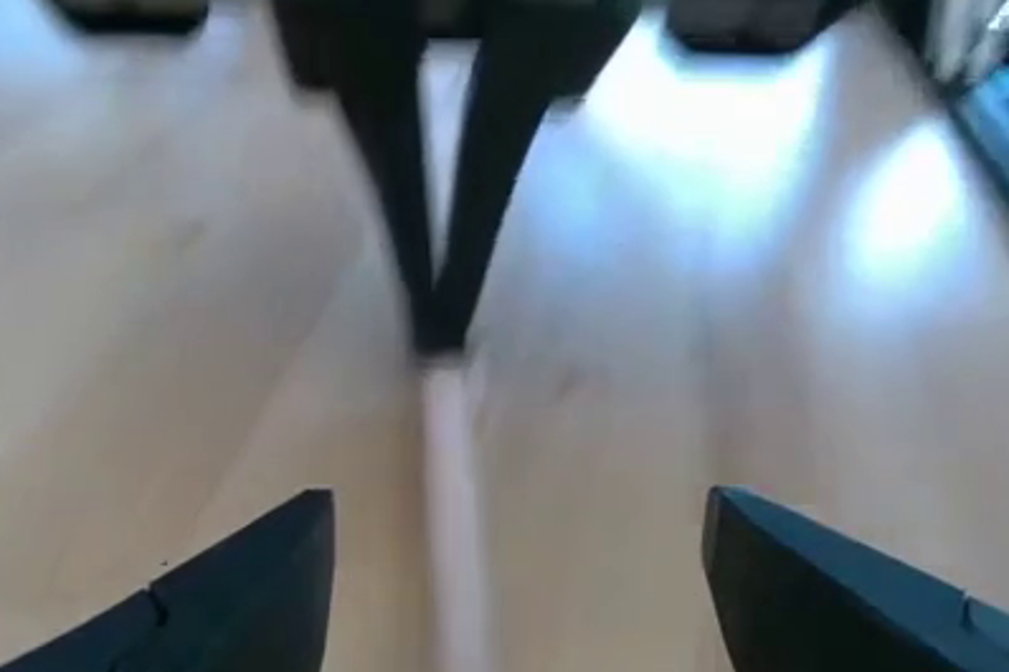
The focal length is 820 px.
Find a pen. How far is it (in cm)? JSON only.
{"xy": [452, 579], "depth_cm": 15.7}
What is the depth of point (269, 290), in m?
0.24
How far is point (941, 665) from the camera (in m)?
0.06
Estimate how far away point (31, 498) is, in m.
0.17
